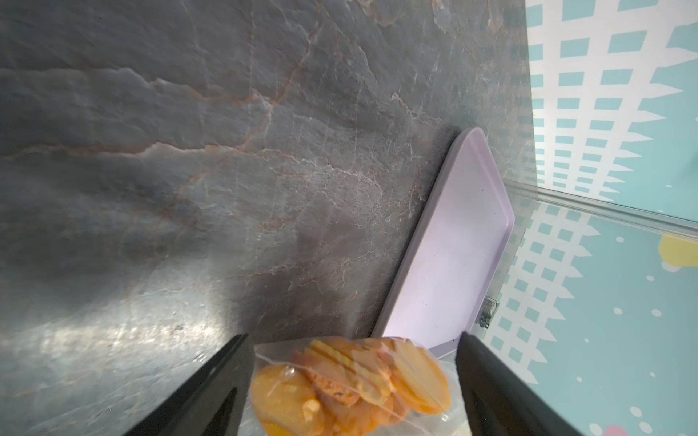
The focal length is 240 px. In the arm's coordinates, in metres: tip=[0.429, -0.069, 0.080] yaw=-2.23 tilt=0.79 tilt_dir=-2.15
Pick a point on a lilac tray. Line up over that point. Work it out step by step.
Lilac tray: pixel (432, 305)
Spot straight below the gripper: (271, 274)
Error right in the picture: about 0.214 m
Error up in the picture: about -0.160 m
Picture right, in the arm's axes = (cos(yaw), sin(yaw)) = (cos(-2.23), sin(-2.23)) = (-0.612, -0.790)
Picture up, in the arm's axes = (-sin(yaw), cos(yaw)) = (0.790, -0.612)
Move = error right * picture right + error up * picture up = 0.214 * (-0.612, -0.790) + (-0.160) * (0.790, -0.612) = (-0.257, -0.071) m
Goal = tip + move = (0.429, -0.069) + (-0.257, -0.071) = (0.172, -0.140) m
Distance to move = sqrt((-0.257)^2 + (-0.071)^2) = 0.267 m
Lined up before the move (within 0.02 m)? 0.267 >= 0.02, so no
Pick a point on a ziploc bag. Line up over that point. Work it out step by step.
Ziploc bag: pixel (328, 386)
Spot straight below the gripper: (271, 274)
Error right in the picture: about 0.005 m
Error up in the picture: about -0.052 m
Picture right, in the arm's axes = (cos(yaw), sin(yaw)) = (cos(-2.23), sin(-2.23)) = (-0.612, -0.790)
Picture up, in the arm's axes = (-sin(yaw), cos(yaw)) = (0.790, -0.612)
Move = error right * picture right + error up * picture up = 0.005 * (-0.612, -0.790) + (-0.052) * (0.790, -0.612) = (-0.044, 0.028) m
Goal = tip + move = (0.429, -0.069) + (-0.044, 0.028) = (0.385, -0.041) m
Distance to move = sqrt((-0.044)^2 + 0.028^2) = 0.052 m
Lined up before the move (within 0.02 m)? 0.052 >= 0.02, so no
